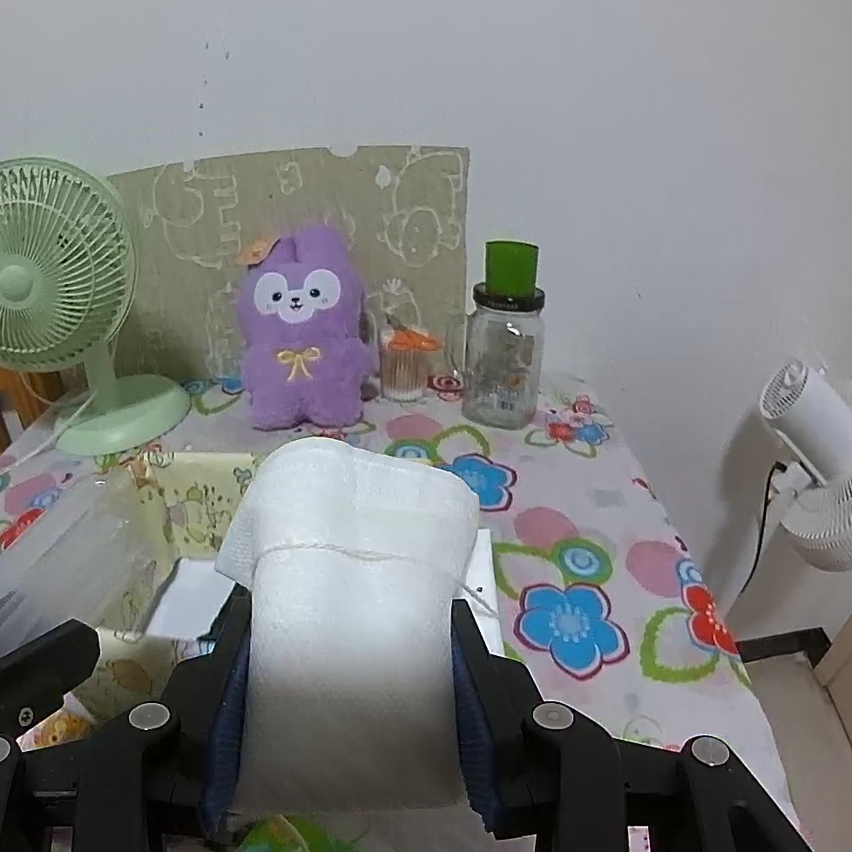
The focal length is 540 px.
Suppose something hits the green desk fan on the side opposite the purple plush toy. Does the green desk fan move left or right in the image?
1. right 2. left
1
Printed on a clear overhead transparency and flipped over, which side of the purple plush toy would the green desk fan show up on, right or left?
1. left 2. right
2
